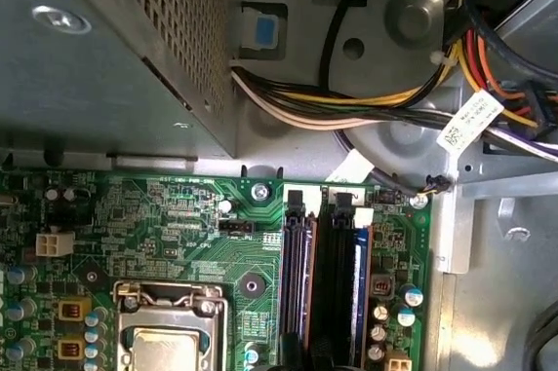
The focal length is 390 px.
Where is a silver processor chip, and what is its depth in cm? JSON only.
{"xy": [166, 353], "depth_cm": 17.6}
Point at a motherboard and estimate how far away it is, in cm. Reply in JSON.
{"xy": [118, 285], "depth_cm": 17.6}
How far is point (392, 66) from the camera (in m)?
0.182
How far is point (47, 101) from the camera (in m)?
0.090
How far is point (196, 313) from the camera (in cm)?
17.7
